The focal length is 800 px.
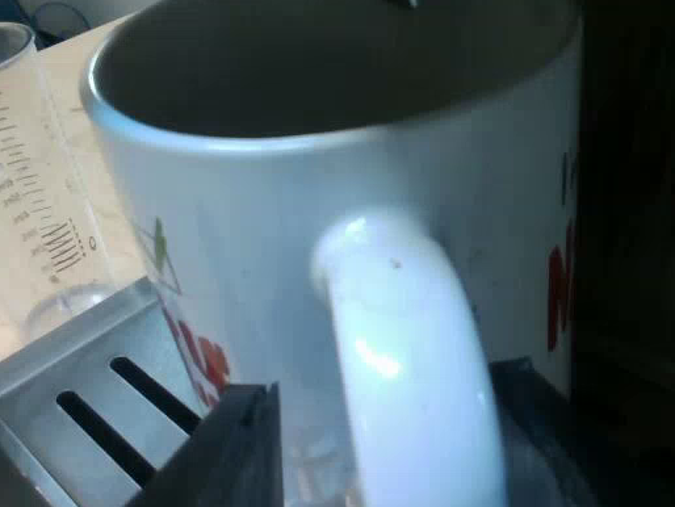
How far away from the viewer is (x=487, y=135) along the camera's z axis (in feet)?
0.355

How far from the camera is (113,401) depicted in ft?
0.657

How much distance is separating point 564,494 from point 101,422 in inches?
5.34

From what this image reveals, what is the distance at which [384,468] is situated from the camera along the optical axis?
0.086m

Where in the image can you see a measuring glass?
(12, 171)

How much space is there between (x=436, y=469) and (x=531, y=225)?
5.0 centimetres

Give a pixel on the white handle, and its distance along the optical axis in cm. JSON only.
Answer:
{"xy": [406, 368], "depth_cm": 8.9}

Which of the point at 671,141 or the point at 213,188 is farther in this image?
the point at 671,141

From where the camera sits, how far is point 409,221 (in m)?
0.109

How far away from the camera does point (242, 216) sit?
0.109 metres

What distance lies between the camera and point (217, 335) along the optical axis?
0.130 meters

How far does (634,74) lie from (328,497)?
99mm

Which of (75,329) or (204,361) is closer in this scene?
(204,361)

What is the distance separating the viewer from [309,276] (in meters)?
0.114

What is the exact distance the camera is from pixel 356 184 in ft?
0.344

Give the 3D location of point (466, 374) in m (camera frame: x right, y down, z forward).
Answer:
(0.015, 0.014, 0.090)

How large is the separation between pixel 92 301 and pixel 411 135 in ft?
0.763

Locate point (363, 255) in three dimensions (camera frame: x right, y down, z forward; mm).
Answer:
(3, 0, 103)

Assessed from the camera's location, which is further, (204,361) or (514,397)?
(204,361)
